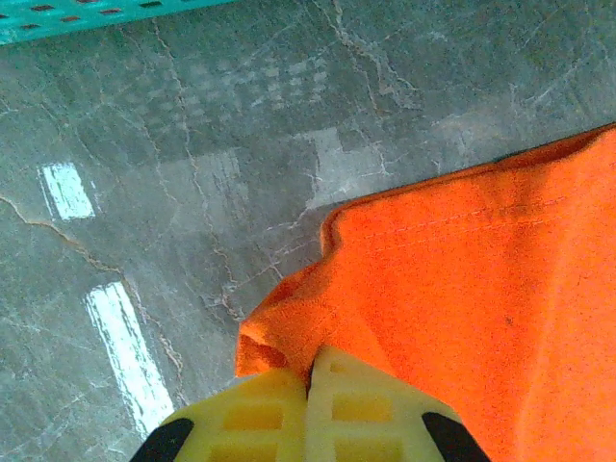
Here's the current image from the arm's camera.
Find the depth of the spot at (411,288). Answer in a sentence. Along the camera's viewing axis, the spot at (411,288) is 134 millimetres out.
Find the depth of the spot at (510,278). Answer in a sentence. Along the camera's viewing axis, the spot at (510,278) is 134 millimetres out.
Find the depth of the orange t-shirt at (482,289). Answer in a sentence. Along the camera's viewing axis, the orange t-shirt at (482,289) is 135 millimetres out.
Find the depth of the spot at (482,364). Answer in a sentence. Along the camera's viewing axis, the spot at (482,364) is 139 millimetres out.
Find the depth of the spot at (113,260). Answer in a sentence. Along the camera's viewing axis, the spot at (113,260) is 129 millimetres out.
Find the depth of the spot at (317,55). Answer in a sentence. Along the camera's viewing axis, the spot at (317,55) is 123 millimetres out.
